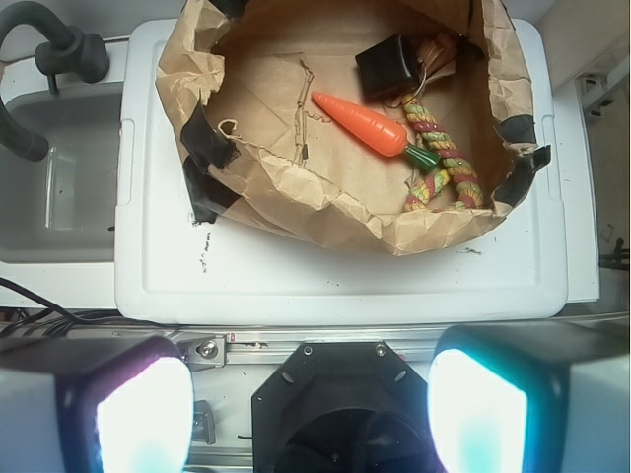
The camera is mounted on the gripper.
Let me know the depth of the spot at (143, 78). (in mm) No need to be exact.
Its depth is about 299 mm.
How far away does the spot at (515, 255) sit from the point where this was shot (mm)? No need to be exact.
286 mm.
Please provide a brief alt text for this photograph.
Paper bag of assorted items beside a sink
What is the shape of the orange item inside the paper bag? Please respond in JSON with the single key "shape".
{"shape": "tapered cone"}
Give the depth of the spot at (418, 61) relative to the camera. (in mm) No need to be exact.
Approximately 274 mm.
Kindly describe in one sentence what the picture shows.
An open brown paper bag patched with black tape, holding a toy carrot, a dark block and a colourful twisted object, rests on a white surface beside a grey sink, with parts of a gripper visible at the bottom.
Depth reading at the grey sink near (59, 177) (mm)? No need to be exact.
The camera is 312 mm from the grey sink near (59, 177).
